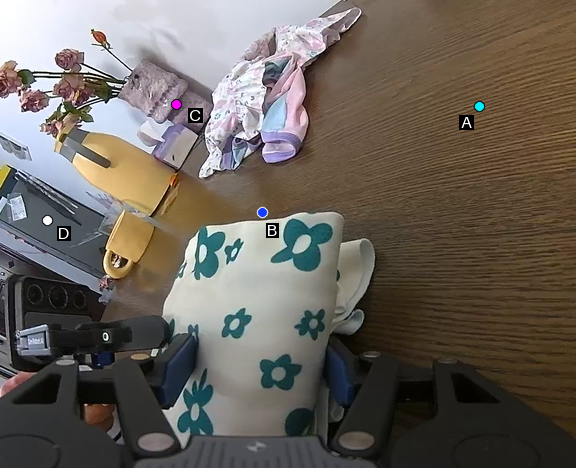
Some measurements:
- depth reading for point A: 16 cm
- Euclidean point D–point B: 314 cm
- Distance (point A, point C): 80 cm
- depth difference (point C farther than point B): 50 cm
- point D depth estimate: 258 cm
